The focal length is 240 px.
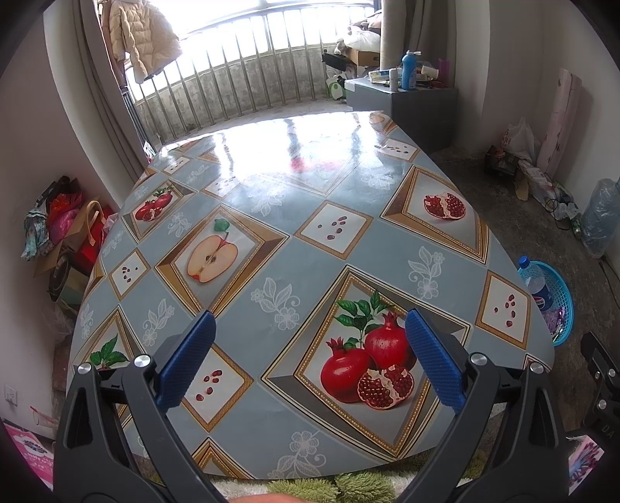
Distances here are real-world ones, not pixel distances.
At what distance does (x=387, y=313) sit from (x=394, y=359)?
0.042 meters

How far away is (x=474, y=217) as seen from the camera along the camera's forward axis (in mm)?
252

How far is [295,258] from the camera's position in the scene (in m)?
0.248

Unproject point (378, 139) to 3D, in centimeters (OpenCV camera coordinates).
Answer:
(11.9, -19.2, 38.7)

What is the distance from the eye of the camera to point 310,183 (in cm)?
32.5

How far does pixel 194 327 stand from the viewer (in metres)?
0.085

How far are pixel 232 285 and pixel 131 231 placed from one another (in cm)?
25.3

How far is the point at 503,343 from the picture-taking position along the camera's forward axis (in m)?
0.151

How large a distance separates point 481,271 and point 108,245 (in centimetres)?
55.2

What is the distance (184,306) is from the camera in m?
0.226

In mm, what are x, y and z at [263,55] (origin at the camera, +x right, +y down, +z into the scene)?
(-440, -1751, 1639)

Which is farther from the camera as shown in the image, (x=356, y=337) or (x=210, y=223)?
(x=210, y=223)

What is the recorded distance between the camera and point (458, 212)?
258mm

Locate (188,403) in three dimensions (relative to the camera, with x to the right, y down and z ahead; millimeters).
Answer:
(-110, 140, 158)

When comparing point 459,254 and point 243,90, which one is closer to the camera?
point 459,254

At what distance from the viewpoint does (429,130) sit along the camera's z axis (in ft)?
3.416

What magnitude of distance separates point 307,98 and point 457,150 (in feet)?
5.055

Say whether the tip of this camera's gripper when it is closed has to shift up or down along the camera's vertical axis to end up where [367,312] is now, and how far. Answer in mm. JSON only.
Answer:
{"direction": "down", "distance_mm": 23}

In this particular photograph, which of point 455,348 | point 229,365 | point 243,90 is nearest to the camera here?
point 455,348

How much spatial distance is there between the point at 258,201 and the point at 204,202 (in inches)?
3.73

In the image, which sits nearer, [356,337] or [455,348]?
[455,348]

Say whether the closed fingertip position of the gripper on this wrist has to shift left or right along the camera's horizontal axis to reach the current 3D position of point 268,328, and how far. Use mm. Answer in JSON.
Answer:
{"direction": "left", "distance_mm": 38}

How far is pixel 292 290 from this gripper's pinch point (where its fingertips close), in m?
0.095

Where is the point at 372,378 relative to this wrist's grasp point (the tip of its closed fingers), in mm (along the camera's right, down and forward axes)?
(48, 68, 31)

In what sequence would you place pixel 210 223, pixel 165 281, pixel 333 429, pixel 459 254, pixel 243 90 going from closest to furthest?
pixel 333 429 → pixel 459 254 → pixel 165 281 → pixel 210 223 → pixel 243 90

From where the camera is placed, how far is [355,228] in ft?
0.863

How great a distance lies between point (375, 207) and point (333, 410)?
22.4 centimetres
